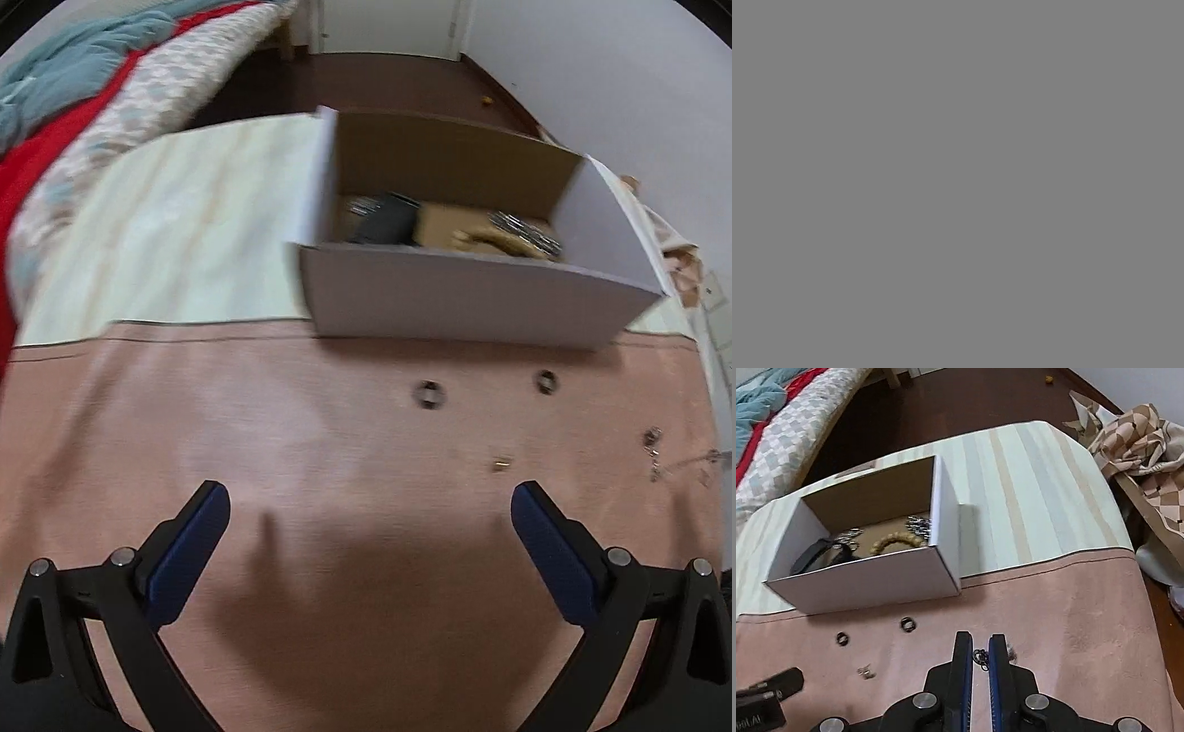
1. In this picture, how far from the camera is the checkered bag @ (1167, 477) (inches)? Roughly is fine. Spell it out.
twenty-three inches
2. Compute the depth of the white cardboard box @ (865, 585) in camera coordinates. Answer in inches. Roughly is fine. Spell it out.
ten inches
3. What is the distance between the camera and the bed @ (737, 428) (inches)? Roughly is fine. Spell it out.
twenty-five inches
